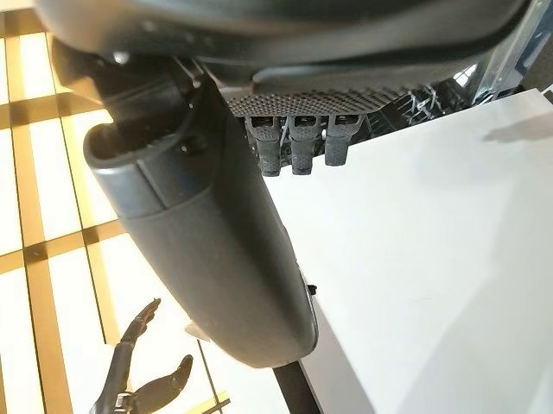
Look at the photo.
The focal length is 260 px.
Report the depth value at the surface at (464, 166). Around 43.3 centimeters.
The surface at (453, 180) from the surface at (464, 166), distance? Around 5.1 centimeters.
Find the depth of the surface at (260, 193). Around 6.7 centimeters.
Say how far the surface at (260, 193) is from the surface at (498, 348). Around 35.6 centimeters.
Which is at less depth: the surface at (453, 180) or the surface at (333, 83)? The surface at (333, 83).
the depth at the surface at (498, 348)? Around 27.7 centimeters.
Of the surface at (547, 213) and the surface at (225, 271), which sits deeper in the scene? The surface at (547, 213).
